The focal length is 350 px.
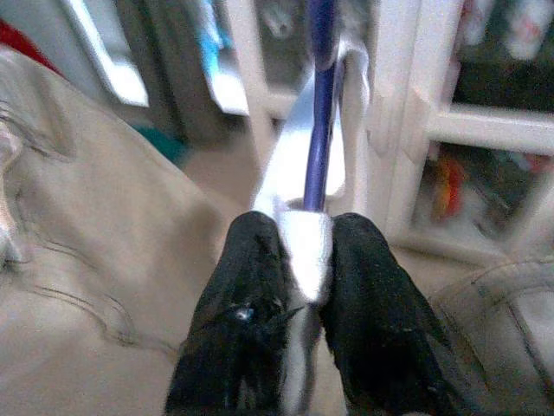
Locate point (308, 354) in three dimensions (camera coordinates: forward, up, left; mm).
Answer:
(80, -34, -7)

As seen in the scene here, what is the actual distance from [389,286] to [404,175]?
80.4 centimetres

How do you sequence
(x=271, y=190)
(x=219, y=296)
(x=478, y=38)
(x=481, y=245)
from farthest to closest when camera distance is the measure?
(x=481, y=245), (x=478, y=38), (x=271, y=190), (x=219, y=296)

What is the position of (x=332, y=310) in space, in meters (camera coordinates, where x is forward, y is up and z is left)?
(0.071, -0.022, -0.011)

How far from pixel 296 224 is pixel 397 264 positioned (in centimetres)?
2.5

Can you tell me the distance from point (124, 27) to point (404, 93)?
2.669 ft

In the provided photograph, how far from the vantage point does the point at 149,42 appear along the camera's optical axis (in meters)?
1.045

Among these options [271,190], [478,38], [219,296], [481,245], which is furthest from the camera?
[481,245]

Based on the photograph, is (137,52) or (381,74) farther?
(137,52)

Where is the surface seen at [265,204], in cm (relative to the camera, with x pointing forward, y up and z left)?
(11.8, 0.0, 0.4)

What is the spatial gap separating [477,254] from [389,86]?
1.669 feet

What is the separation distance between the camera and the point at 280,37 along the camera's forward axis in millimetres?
731

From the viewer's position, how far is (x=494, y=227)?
0.844 metres

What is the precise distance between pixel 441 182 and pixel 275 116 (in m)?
0.431

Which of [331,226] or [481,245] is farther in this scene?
[481,245]

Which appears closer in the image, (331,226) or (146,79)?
(331,226)

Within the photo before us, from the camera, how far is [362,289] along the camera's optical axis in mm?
67

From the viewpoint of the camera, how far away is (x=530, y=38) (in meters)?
0.575

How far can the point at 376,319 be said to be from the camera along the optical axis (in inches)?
2.41

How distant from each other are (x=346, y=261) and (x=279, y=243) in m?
0.015

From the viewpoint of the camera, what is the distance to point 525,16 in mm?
559

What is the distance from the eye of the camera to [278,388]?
63 mm

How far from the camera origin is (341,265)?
0.242 ft
